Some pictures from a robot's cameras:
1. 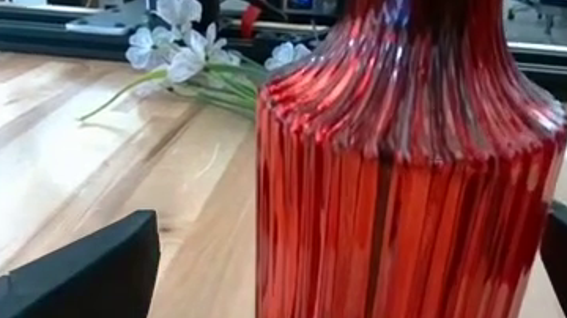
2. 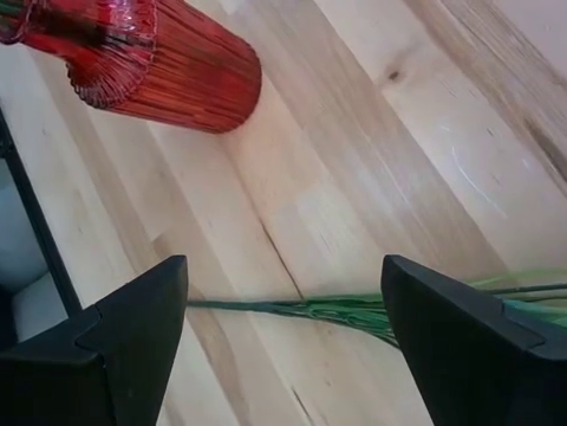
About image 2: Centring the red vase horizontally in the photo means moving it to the right.
